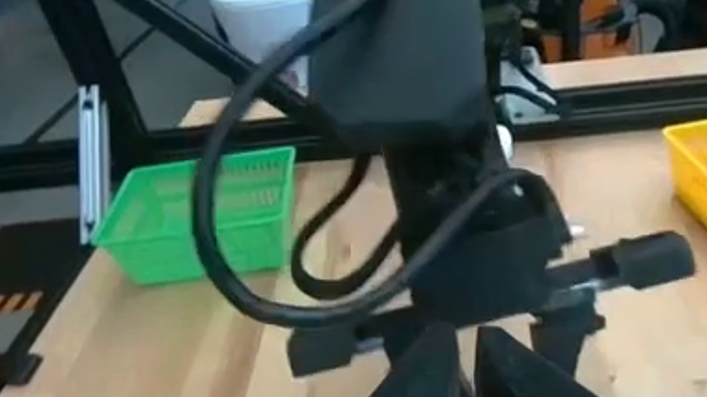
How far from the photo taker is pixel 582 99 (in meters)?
0.62

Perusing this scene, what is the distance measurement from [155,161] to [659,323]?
518 millimetres

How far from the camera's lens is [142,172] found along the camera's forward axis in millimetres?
566

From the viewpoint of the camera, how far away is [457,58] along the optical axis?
0.20 m

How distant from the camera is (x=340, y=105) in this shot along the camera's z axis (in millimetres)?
202

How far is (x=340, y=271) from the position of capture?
1.602 ft

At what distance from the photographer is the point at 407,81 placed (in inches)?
7.90

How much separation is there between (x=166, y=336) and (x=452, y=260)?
314 millimetres

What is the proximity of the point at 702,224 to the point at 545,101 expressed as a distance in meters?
0.21

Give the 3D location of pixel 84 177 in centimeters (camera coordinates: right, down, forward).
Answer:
(-25.2, -1.8, 60.1)

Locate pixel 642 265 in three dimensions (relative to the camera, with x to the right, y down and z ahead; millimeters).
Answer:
(121, 28, 240)

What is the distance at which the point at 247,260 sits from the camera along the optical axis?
0.50m

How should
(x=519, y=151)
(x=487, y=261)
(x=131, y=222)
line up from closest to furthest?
(x=487, y=261) < (x=131, y=222) < (x=519, y=151)

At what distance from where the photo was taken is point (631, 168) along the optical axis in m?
0.53

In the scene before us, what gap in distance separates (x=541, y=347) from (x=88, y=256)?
452 mm

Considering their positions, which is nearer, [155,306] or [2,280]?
[155,306]

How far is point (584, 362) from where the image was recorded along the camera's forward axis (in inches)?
14.43

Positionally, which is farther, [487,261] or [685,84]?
[685,84]

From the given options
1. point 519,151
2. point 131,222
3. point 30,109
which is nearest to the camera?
point 131,222

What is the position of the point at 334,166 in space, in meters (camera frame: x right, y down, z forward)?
(-0.017, -0.032, 0.630)

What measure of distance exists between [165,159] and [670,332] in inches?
20.46

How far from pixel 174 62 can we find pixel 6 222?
4.154ft

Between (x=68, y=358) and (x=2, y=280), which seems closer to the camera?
(x=68, y=358)
